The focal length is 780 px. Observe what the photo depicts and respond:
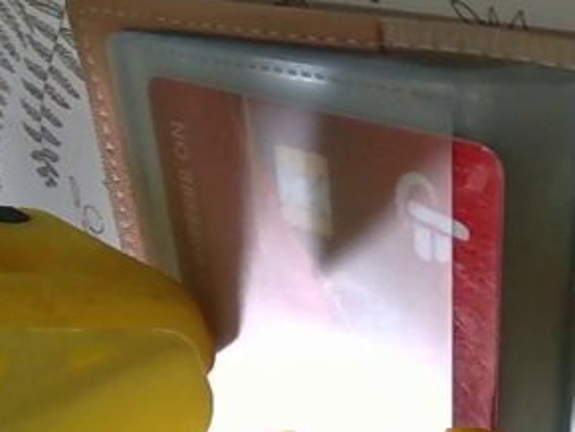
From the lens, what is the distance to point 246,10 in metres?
0.103

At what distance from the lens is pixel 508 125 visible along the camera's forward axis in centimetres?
7.6

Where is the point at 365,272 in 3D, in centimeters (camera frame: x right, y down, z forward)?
(1.0, 0.7, 9.7)

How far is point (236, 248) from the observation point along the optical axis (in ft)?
0.373

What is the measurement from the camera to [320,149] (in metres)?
0.094

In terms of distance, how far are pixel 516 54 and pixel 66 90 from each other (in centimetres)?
9.2

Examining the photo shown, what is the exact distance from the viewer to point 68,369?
0.317 feet

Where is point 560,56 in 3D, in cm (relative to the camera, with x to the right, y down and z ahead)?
(2.8, -1.7, 7.8)

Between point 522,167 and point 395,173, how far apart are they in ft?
0.048

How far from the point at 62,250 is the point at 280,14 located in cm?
5.2

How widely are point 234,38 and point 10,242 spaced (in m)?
0.052

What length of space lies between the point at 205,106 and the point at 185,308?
1.30 inches

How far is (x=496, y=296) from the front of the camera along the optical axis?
0.084 metres

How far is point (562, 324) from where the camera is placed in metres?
0.087

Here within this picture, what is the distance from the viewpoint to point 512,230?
8.1 centimetres

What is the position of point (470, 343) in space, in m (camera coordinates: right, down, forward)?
(0.021, 0.015, 0.089)

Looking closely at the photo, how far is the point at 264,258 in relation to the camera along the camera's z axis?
111mm

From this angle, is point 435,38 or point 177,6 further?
point 177,6

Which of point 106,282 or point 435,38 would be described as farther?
point 106,282

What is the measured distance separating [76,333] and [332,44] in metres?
0.049
